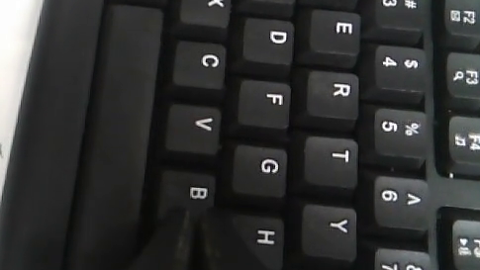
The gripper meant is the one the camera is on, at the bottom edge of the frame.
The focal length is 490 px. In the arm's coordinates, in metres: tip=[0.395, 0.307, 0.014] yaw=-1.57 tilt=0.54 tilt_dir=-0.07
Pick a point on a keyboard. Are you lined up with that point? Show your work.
Keyboard: at (269, 45)
Where the gripper would land: (193, 266)
Error right in the picture ≈ 0.021 m
Error up in the picture ≈ 0.062 m
Picture right, in the arm's axes = (cos(yaw), sin(yaw)) = (cos(-1.57), sin(-1.57)) = (0.001, -1.000)
Picture up, in the arm's axes = (-sin(yaw), cos(yaw)) = (1.000, 0.001)
Move = error right · picture right + error up · picture up = 0.021 · (0.001, -1.000) + 0.062 · (1.000, 0.001) = (0.062, -0.021) m
Goal = tip + move = (0.395, 0.307) + (0.062, -0.021) = (0.457, 0.286) m
Distance to move = √(0.062² + (-0.021)²) = 0.065 m
Lined up (within 0.02 m)? 0.065 ≥ 0.02, so no
